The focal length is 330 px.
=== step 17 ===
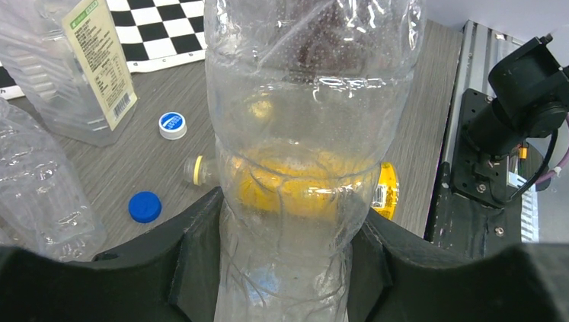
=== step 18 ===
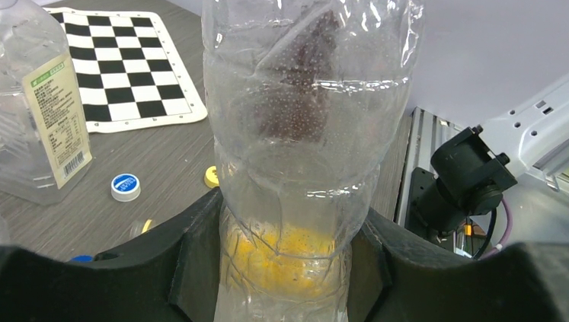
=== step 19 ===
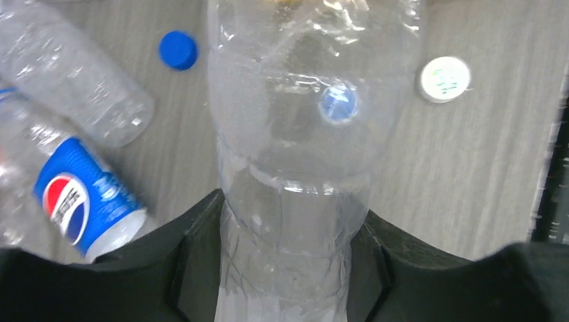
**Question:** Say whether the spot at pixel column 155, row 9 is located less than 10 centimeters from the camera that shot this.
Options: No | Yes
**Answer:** No

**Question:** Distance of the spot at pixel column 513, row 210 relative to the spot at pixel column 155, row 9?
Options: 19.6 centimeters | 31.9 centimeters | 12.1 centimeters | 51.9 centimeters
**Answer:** 31.9 centimeters

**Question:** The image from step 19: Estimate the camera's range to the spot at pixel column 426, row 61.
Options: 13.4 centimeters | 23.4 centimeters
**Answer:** 23.4 centimeters

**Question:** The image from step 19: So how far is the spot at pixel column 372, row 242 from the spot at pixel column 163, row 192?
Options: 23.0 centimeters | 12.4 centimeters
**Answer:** 23.0 centimeters

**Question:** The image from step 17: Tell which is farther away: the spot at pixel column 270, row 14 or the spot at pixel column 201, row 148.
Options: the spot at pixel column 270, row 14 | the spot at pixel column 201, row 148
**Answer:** the spot at pixel column 201, row 148

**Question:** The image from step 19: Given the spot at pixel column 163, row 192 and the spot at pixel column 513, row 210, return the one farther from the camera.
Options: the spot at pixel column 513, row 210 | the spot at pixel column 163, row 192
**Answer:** the spot at pixel column 163, row 192

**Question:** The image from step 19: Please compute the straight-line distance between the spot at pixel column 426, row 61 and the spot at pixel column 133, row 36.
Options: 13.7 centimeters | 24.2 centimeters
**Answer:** 24.2 centimeters

